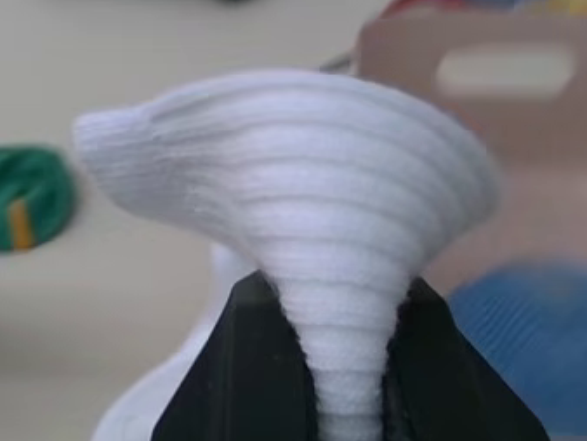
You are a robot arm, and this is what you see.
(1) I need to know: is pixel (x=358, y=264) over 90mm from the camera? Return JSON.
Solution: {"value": false}
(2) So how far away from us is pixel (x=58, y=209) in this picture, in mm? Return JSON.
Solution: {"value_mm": 379}
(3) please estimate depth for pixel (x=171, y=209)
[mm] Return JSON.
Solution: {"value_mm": 93}
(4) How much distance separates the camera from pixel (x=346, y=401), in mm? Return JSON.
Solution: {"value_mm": 63}
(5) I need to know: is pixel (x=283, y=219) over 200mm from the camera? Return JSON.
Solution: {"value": false}
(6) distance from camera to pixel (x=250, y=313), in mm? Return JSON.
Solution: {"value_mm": 66}
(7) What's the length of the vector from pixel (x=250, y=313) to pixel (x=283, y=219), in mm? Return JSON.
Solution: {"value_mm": 10}
